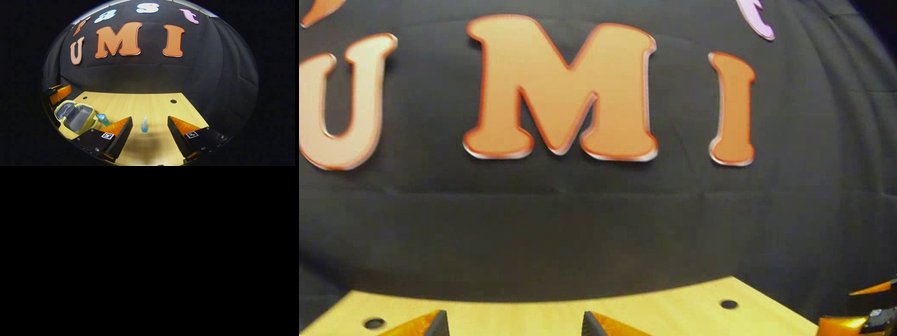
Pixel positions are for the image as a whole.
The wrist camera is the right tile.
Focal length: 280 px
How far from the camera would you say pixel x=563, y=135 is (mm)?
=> Its depth is about 531 millimeters.
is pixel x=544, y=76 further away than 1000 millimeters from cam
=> no
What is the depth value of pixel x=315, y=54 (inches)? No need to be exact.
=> Close to 13 inches.
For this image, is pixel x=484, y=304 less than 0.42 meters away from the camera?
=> no
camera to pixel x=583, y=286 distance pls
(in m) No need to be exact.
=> Around 0.60 meters.
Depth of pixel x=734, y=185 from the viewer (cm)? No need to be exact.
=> About 70 centimeters.
